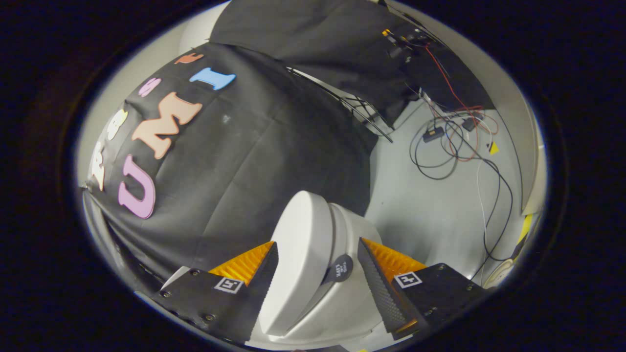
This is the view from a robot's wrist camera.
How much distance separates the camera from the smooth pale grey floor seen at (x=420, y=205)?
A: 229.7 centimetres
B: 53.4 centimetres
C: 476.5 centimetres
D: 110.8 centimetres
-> B: 53.4 centimetres
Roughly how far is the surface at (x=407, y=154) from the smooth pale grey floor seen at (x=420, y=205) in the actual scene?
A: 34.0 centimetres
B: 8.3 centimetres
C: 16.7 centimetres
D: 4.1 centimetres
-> A: 34.0 centimetres
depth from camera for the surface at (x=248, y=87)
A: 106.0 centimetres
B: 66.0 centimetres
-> B: 66.0 centimetres
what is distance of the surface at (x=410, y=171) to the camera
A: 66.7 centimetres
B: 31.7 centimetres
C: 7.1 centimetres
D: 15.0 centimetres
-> A: 66.7 centimetres
